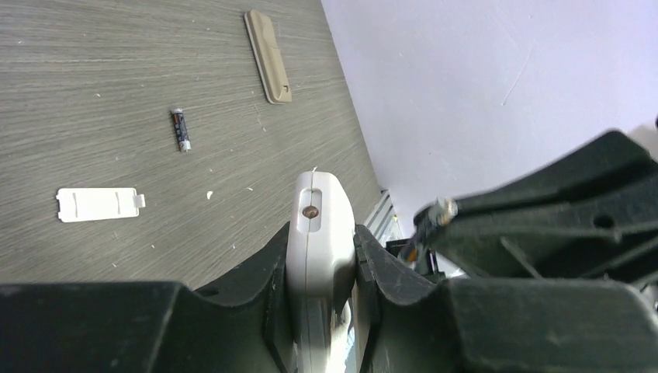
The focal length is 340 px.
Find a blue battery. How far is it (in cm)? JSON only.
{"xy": [177, 113], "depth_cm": 32.6}
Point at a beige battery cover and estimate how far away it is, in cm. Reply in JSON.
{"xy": [259, 22], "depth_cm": 47.5}
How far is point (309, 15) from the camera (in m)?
0.67
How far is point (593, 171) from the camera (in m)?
0.17
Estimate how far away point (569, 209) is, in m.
0.16
